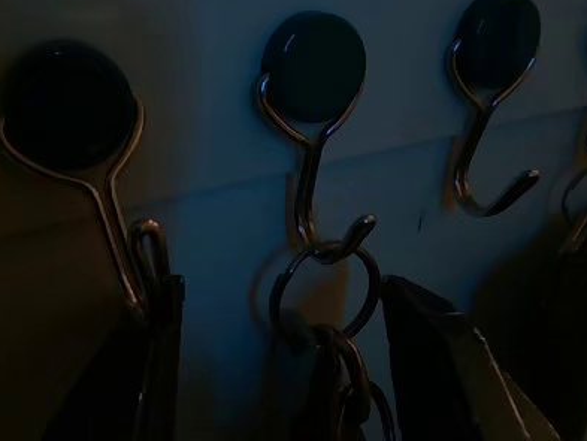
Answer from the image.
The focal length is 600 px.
- the surface at (535, 145) vs the surface at (159, 216) nearer: the surface at (159, 216)
- distant one of the surface at (483, 422), the surface at (224, 147): the surface at (224, 147)
- the surface at (320, 156) distance from viewpoint: 11.1 centimetres
- the surface at (303, 24) depth (from camera): 9.6 centimetres
- the surface at (433, 295) distance from viewpoint: 10.9 centimetres
- real distance the surface at (159, 216) to the surface at (303, 24): 3.9 centimetres
- straight-line distance the surface at (224, 147) to the surface at (483, 422): 5.7 centimetres
